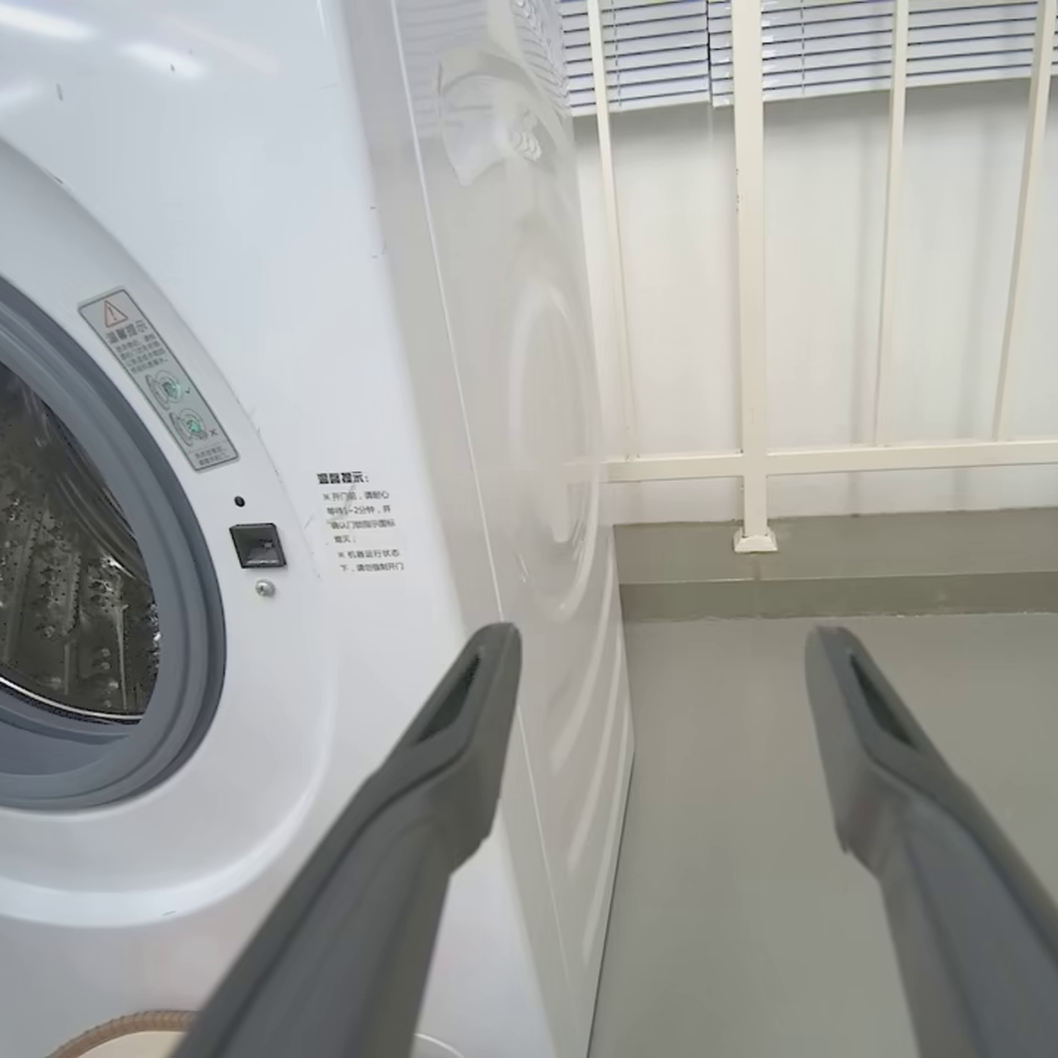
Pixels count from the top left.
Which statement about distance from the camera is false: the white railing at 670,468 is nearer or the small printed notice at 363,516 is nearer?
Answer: the white railing is nearer
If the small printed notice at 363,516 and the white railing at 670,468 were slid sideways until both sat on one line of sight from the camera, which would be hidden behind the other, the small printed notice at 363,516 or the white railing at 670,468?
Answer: the white railing
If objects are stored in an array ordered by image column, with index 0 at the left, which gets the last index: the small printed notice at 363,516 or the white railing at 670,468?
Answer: the white railing
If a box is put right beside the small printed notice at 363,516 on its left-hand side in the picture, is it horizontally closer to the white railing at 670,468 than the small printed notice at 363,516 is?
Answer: no
